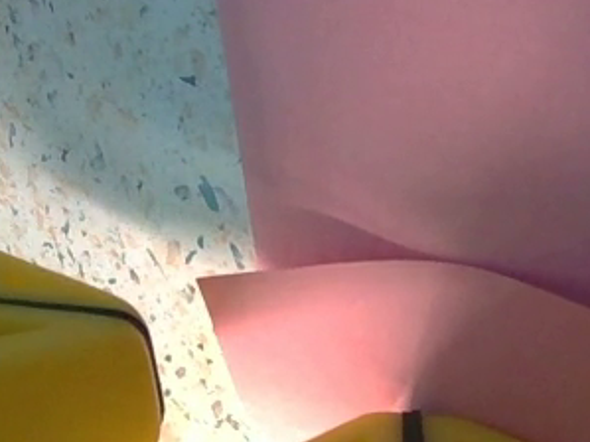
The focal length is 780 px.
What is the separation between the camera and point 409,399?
9.4 cm

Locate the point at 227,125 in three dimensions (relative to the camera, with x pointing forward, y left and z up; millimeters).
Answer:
(104, 9, 13)

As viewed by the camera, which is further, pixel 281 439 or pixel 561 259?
pixel 281 439

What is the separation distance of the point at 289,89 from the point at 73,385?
0.041m

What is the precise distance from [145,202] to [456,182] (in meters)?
0.059

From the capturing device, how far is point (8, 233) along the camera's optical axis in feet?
0.526

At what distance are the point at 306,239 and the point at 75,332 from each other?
32 millimetres

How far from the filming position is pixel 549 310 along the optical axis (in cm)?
7.5

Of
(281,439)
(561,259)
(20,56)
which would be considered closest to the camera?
(561,259)

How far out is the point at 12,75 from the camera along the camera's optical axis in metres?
0.141

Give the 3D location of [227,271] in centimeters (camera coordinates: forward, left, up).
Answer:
(11.3, 0.9, -0.7)

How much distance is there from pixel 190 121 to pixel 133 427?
0.143 feet

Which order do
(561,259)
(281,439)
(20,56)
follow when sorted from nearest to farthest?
(561,259) → (281,439) → (20,56)

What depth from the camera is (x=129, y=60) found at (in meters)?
0.115

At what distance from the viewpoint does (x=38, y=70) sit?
5.30 inches

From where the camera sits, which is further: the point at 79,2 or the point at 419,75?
the point at 79,2

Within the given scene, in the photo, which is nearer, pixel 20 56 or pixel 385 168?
pixel 385 168

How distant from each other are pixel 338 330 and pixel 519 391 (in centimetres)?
2.6

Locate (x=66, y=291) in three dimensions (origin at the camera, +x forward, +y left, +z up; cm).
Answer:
(8.7, 2.4, -0.7)

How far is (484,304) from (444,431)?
0.048ft

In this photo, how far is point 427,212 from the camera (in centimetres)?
8.4

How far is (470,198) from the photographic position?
7.9cm

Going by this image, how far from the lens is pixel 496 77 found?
7.3 cm
